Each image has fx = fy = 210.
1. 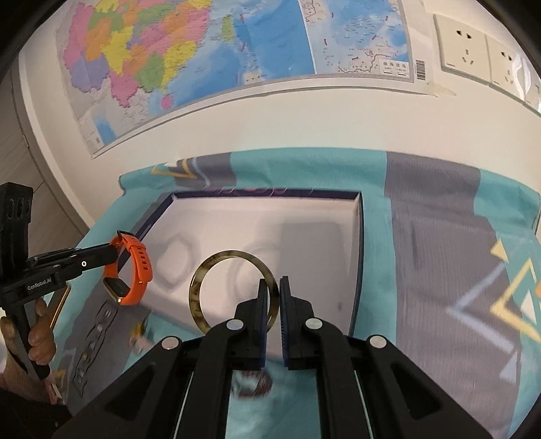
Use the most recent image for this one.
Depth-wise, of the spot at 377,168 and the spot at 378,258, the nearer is the spot at 378,258.
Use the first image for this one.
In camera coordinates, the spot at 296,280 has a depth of 20 cm.
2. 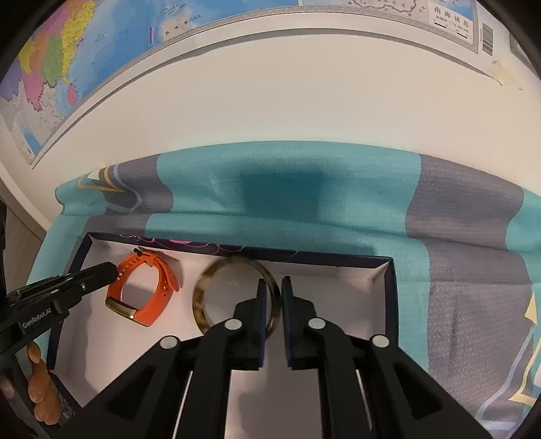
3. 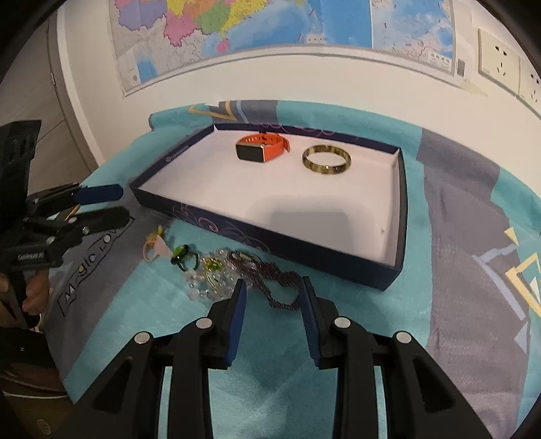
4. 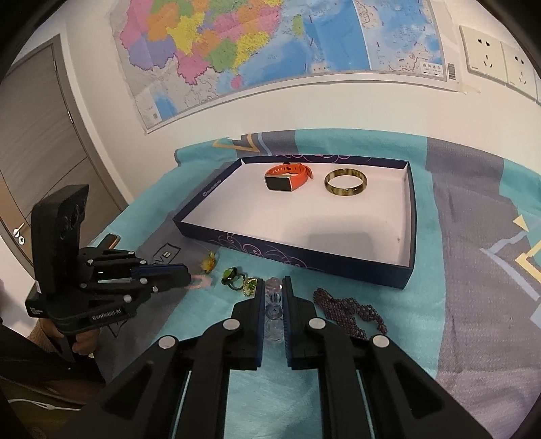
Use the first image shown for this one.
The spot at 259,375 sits 14 cm from the camera.
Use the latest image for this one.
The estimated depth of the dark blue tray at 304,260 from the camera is 19 cm.
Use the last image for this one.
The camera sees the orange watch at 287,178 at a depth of 28 cm.
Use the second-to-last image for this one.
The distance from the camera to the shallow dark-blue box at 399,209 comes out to 16 cm.
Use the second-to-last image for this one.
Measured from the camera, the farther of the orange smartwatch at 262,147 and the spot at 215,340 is the orange smartwatch at 262,147.
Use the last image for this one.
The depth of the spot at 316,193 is 28 cm.
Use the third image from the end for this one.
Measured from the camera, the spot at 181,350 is 6 cm away.
